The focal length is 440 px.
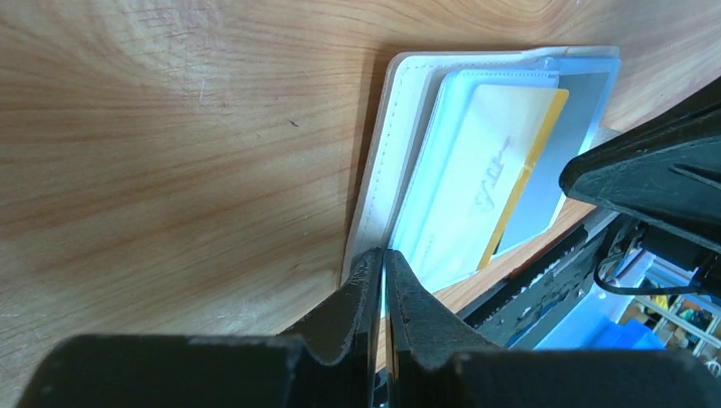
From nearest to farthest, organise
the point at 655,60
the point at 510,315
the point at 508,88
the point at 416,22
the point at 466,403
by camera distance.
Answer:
1. the point at 466,403
2. the point at 416,22
3. the point at 508,88
4. the point at 655,60
5. the point at 510,315

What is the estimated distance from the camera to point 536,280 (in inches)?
12.08

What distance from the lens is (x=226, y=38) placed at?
85 mm

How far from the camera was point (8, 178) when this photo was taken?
2.89 inches

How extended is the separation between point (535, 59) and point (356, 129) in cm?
7.6

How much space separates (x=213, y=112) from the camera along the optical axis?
0.090 m

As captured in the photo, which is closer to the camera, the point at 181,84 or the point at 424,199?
the point at 181,84

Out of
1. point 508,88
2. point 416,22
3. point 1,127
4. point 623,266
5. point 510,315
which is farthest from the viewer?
point 623,266

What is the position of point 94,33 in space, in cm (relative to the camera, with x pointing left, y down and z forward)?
(4.2, -2.7, 7.1)

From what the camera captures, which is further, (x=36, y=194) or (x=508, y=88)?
(x=508, y=88)

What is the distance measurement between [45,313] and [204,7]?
67mm

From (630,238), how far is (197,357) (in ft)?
1.562

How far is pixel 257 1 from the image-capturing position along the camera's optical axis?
8.5cm

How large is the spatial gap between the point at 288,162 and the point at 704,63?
38.9cm

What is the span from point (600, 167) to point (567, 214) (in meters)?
0.135

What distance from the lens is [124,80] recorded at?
77 mm

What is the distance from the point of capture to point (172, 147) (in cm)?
8.9

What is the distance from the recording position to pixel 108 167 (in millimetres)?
82

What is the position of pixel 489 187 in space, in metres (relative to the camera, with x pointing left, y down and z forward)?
(-0.048, -0.006, 0.160)

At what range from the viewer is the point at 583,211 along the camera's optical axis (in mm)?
303

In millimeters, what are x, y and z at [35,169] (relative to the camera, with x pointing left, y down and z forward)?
(54, -6, 75)

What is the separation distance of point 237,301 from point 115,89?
0.211 feet
